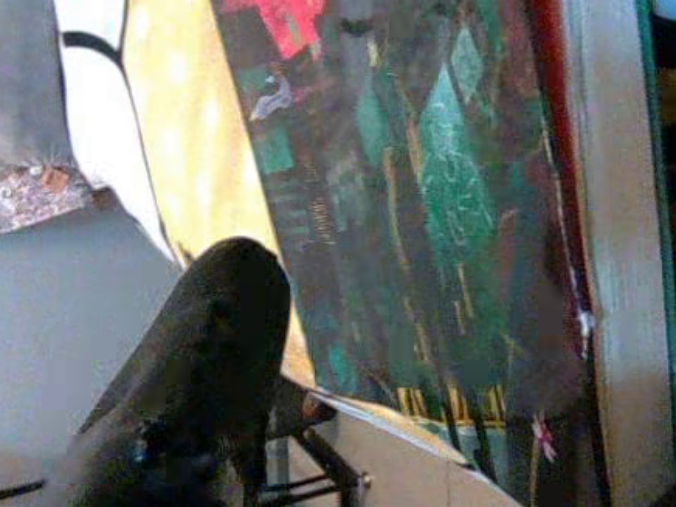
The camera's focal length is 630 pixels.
**Tell me the distance from the camera to the point at (121, 372).**
72 millimetres.

**Please report the distance between the lens and the cover @ (405, 141).**
97 millimetres.

**How far away from the viewer does the point at (385, 3) sit?**
89 millimetres.

**From the camera, how far is the point at (433, 65)?**
82 millimetres.

**Find the depth of the point at (500, 58).**
68 millimetres.

**Looking at this photo, what's the depth of the point at (510, 144)?**
70 millimetres.

**Less than 31 millimetres from the camera: is that where the point at (616, 417) is? Reply YES or NO.**
NO.

**How far does the point at (498, 222) lie from the point of view of this shot?**
77 millimetres.

